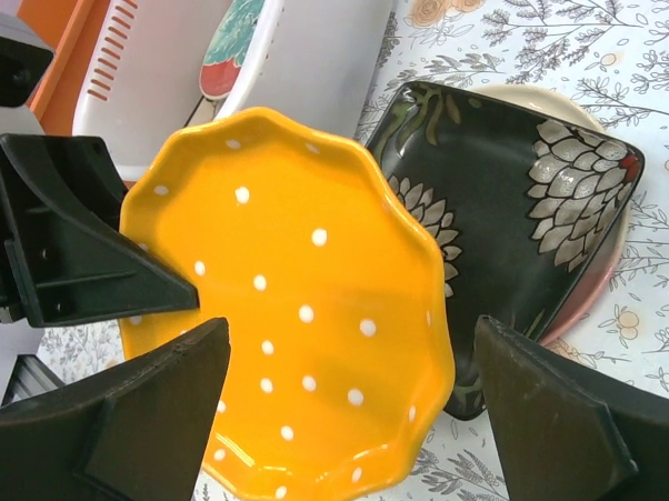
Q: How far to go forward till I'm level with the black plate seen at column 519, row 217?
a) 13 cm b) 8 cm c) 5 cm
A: a
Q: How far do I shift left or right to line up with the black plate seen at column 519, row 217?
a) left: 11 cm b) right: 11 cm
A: b
